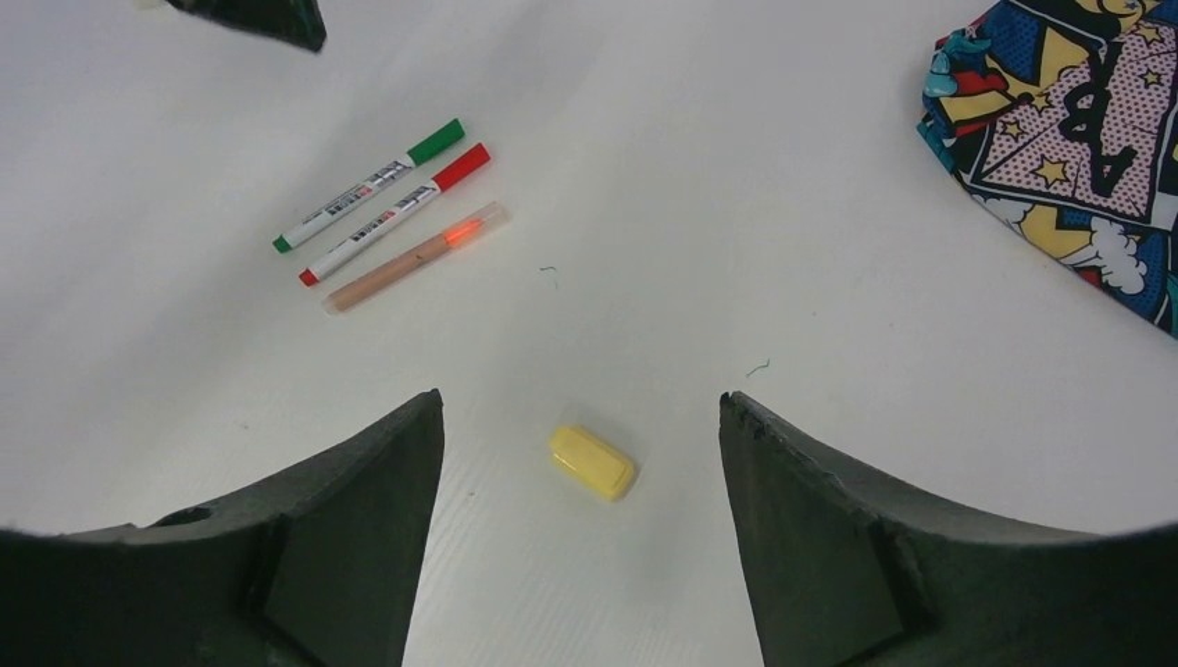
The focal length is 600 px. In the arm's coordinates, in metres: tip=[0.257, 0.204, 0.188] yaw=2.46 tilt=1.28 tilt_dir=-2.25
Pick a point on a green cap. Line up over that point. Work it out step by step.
Green cap: pixel (452, 132)
Where the gripper would land: (588, 497)
Gap right in the picture ≈ -0.087 m
Gap up in the picture ≈ 0.227 m
Picture right, in the arm's axes = (cos(yaw), sin(yaw)) = (cos(2.46), sin(2.46)) = (-0.777, 0.630)
Picture up, in the arm's axes = (-sin(yaw), cos(yaw)) = (-0.630, -0.777)
Move = gap right · picture right + gap up · picture up = -0.087 · (-0.777, 0.630) + 0.227 · (-0.630, -0.777) = (-0.075, -0.231) m
Target = tip + move = (0.257, 0.204) + (-0.075, -0.231) = (0.182, -0.027) m
Length of the move = √((-0.075)² + (-0.231)²) = 0.243 m
Already lined up (within 0.02 m)? 0.243 ≥ 0.02, so no
